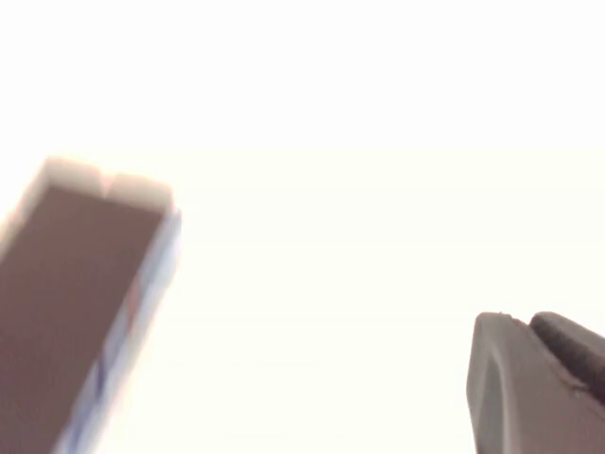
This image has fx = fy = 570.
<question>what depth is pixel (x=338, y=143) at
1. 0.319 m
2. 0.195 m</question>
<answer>1.</answer>
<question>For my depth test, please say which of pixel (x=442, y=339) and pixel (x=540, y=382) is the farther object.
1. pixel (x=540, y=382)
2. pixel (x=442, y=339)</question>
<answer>2.</answer>
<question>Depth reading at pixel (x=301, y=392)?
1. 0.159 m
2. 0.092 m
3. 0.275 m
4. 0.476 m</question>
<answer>3.</answer>
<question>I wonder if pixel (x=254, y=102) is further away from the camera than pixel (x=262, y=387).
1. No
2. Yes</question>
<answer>2.</answer>
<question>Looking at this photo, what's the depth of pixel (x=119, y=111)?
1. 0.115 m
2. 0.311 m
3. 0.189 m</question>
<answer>2.</answer>
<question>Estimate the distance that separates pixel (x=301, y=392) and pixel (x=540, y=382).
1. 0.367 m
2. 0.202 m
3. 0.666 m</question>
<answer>2.</answer>
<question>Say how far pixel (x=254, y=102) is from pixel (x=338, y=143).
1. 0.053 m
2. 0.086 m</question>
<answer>1.</answer>
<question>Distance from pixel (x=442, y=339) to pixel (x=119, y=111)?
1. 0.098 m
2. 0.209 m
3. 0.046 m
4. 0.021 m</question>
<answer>2.</answer>
